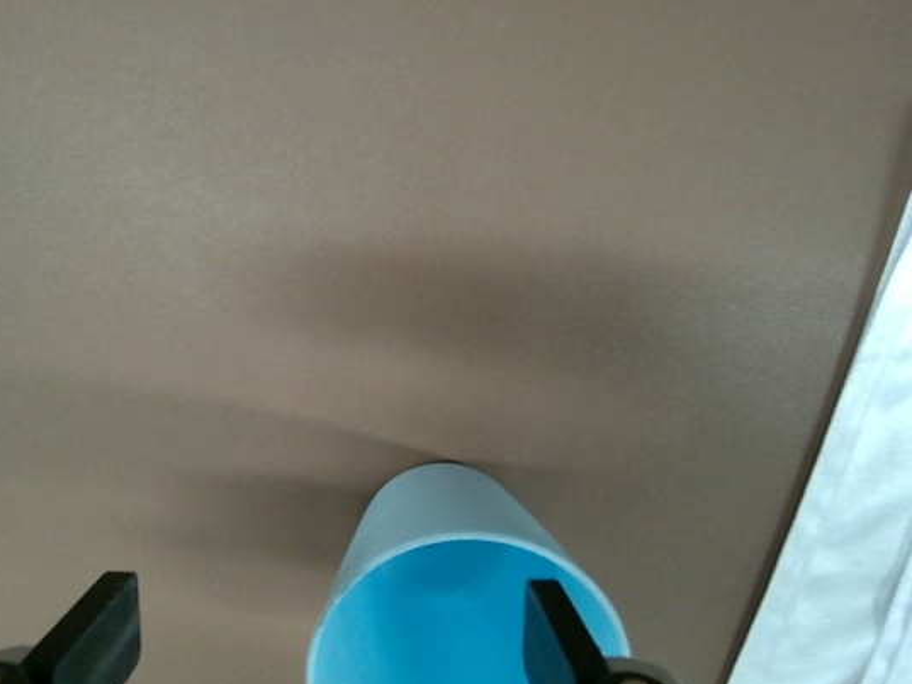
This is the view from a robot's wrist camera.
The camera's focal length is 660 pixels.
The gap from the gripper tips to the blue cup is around 5.8 centimetres.
